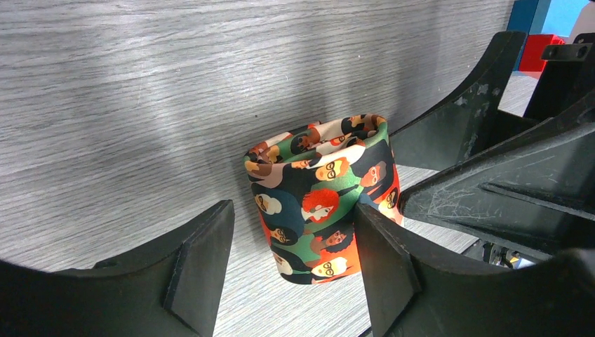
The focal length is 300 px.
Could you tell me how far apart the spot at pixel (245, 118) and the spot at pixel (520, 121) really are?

Somewhere around 170 mm.

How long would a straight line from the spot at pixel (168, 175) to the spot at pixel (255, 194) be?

Straight line: 42 mm.

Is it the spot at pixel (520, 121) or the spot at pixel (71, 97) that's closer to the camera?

The spot at pixel (71, 97) is in front.

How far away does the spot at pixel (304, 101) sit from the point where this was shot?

I'd estimate 178 mm.

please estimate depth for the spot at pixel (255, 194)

I'd estimate 149 mm.

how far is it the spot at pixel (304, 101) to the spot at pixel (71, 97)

It comes to 111 mm.

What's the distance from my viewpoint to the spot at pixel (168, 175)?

About 145 mm from the camera.

